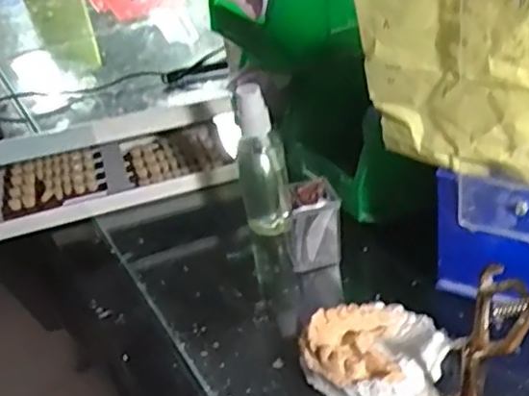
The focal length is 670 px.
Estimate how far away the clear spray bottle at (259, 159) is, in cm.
46.9
